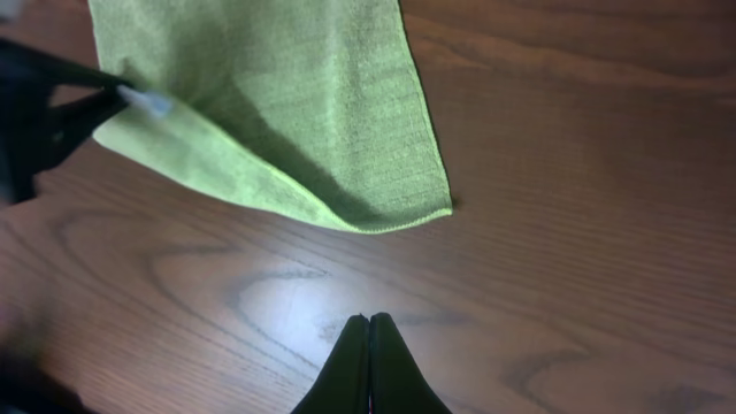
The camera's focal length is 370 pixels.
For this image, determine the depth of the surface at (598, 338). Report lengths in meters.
0.252
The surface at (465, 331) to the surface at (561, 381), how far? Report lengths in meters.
0.072
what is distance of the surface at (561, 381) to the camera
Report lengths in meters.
0.259
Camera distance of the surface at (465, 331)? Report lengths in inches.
10.8
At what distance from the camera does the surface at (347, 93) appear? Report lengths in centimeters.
29.2
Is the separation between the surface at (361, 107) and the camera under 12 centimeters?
no
